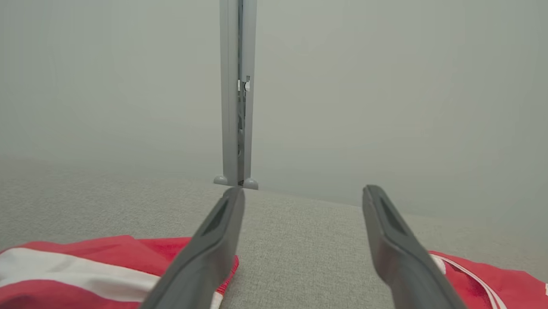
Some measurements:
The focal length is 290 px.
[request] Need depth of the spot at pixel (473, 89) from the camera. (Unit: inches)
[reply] 22.4 inches.
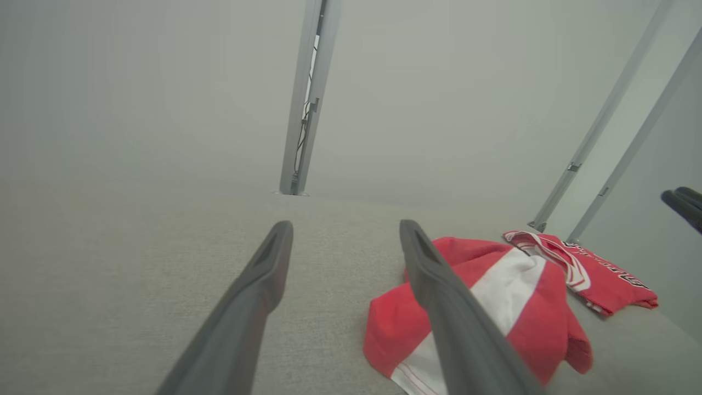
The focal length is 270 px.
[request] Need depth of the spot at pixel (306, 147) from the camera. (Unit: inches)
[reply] 27.7 inches.
